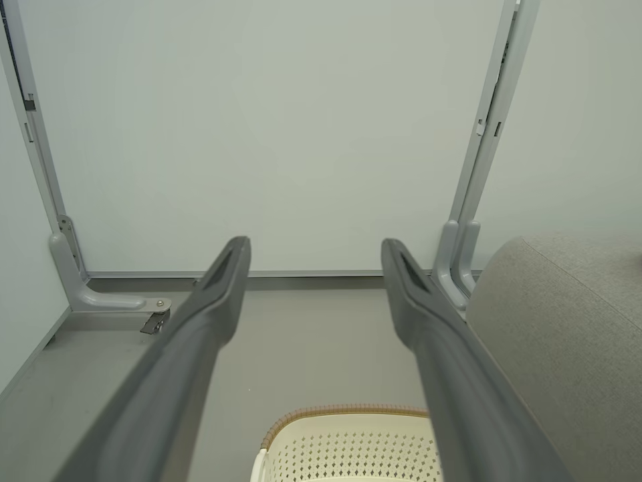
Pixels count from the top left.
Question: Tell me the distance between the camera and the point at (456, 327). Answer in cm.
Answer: 7.3 cm

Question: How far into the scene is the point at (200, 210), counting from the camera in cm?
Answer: 78.1 cm

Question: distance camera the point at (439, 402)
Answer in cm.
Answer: 6.7 cm

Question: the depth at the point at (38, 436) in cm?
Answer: 53.6 cm

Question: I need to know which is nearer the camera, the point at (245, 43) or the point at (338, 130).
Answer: the point at (245, 43)

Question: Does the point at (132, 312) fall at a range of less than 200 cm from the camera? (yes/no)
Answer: yes

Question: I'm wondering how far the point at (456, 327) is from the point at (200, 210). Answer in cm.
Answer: 78.3 cm

